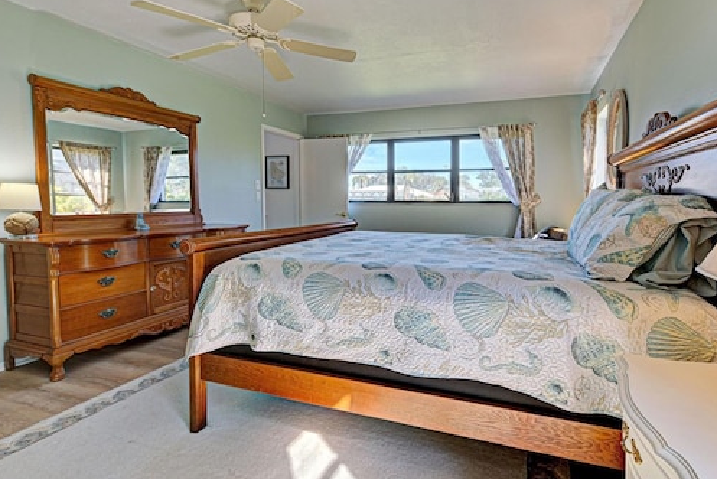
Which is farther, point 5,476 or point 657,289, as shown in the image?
point 5,476

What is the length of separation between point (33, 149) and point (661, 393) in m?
3.74

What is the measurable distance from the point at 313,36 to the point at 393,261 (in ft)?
7.23

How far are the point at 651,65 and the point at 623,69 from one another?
28.0 inches

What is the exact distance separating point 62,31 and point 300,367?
10.1ft

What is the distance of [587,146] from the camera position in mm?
4015

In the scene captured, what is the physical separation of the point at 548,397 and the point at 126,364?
9.15 feet

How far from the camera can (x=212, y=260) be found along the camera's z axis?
210 centimetres

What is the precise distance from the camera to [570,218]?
4662mm

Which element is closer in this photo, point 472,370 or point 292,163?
point 472,370

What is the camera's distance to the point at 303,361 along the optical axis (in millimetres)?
1851

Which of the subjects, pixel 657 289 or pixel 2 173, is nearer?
pixel 657 289

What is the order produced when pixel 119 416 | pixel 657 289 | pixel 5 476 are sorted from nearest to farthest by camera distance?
pixel 657 289 < pixel 5 476 < pixel 119 416

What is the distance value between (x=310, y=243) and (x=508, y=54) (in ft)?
8.12

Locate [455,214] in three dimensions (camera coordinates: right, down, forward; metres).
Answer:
(1.31, -0.34, 5.22)

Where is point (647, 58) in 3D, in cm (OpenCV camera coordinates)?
(184, -115, 239)

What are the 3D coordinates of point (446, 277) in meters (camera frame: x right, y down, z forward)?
(0.36, 0.15, 1.58)

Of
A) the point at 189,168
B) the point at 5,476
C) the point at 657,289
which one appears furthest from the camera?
the point at 189,168

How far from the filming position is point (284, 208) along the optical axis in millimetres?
5770

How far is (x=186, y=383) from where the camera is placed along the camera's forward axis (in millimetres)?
2572

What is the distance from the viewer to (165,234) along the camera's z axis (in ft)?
11.1

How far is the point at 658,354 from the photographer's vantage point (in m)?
1.23

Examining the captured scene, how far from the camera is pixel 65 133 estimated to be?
10.3ft
